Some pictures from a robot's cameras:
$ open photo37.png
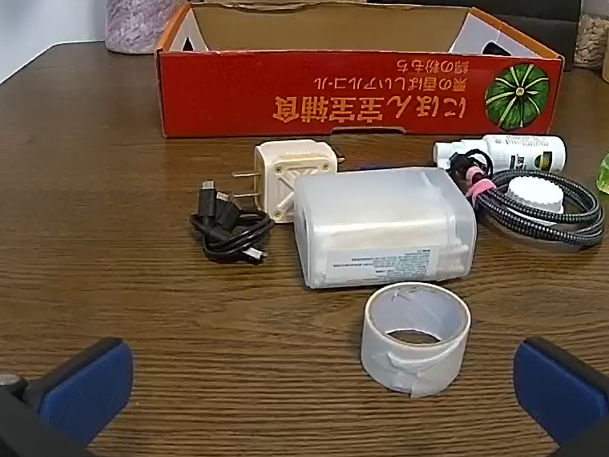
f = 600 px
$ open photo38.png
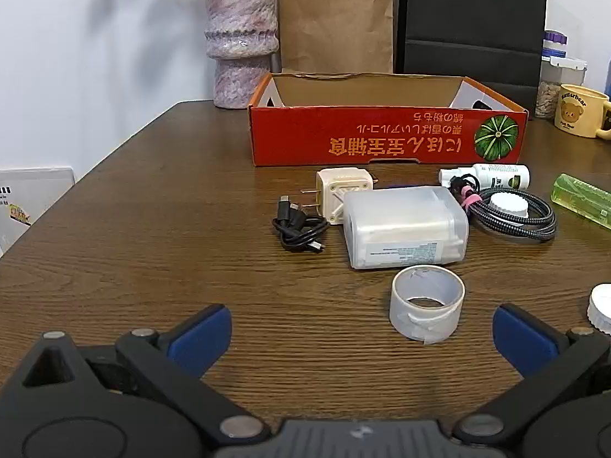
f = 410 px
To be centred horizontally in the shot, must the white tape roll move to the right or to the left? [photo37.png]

left

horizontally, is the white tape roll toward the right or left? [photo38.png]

right

